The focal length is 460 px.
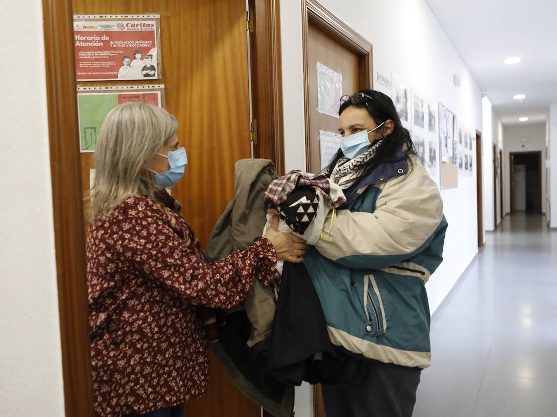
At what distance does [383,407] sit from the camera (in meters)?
1.36

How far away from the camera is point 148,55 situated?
78.3 inches

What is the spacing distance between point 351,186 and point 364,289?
12.6 inches

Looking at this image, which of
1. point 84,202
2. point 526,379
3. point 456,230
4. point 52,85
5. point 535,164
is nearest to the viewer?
point 52,85

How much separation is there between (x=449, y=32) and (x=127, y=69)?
488 centimetres

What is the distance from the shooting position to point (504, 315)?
14.8 feet

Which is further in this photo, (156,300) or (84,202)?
(84,202)

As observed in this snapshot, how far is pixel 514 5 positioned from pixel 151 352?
518cm

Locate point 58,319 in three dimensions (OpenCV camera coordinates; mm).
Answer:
(-399, 201, 839)

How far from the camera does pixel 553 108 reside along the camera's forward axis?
11508mm

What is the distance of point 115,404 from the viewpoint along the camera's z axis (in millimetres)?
1223

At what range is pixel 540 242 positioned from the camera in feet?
30.6

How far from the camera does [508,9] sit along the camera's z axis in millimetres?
4868

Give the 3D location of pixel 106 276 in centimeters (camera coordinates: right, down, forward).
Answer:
(-44, 18, 119)

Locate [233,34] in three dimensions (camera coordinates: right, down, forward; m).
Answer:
(-0.19, -0.75, 1.97)

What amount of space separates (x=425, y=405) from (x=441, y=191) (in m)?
2.59

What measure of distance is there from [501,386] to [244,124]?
2443 millimetres

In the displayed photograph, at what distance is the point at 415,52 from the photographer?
4.20 metres

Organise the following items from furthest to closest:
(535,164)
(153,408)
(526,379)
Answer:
(535,164)
(526,379)
(153,408)

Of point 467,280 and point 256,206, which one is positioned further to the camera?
point 467,280

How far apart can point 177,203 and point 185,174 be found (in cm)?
65

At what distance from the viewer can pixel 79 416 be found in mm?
866

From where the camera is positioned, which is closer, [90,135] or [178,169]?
[178,169]
